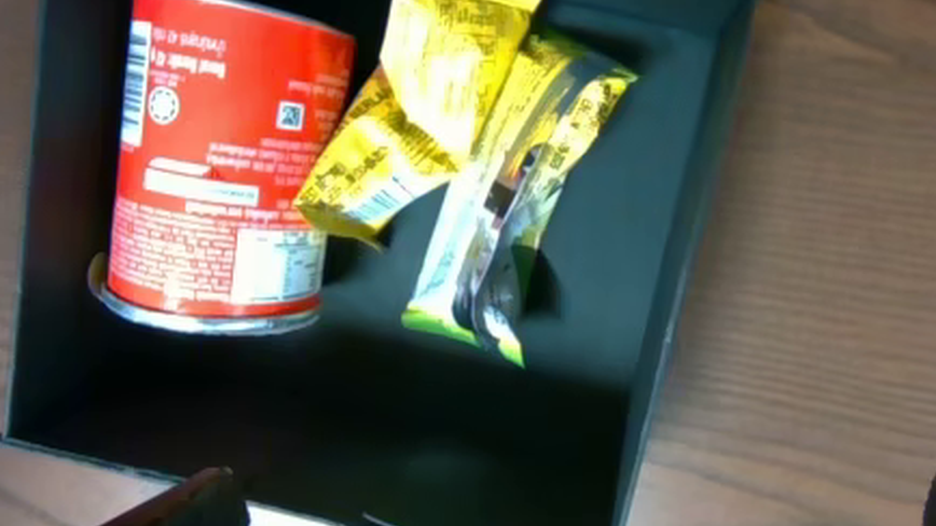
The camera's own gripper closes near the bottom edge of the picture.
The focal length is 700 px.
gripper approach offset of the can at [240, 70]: 13.6 cm.
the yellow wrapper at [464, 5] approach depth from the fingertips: 15.9 cm.
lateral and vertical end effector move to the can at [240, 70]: Left by 9.9 cm; up by 3.8 cm.
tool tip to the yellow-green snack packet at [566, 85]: 16.6 cm.
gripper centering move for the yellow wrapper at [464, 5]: Left by 3.6 cm; up by 5.4 cm.
